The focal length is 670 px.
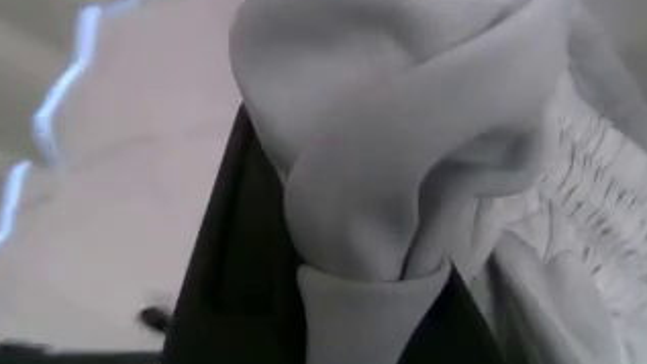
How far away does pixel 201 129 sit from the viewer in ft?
4.179

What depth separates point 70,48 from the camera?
4.594ft

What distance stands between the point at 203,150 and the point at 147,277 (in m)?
0.260

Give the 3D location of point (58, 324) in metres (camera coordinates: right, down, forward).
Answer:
(-0.528, 0.282, 1.288)

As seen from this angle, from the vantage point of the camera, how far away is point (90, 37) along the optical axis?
1430 mm

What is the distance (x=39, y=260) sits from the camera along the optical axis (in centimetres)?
134.4

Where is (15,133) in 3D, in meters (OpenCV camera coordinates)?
(-0.652, -0.099, 1.332)

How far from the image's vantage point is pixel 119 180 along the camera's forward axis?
4.319 feet

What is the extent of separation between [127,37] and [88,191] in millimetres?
345

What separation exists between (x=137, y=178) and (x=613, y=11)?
88.6 cm

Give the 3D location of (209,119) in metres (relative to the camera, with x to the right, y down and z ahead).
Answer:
(-0.225, -0.121, 1.273)

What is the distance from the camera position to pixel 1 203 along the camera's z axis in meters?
1.384

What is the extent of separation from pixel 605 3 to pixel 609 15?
22mm

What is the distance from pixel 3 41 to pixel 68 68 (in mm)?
183

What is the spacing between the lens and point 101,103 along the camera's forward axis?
1.384 meters

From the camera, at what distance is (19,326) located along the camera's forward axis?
132.0 cm

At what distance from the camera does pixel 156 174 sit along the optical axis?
4.222ft
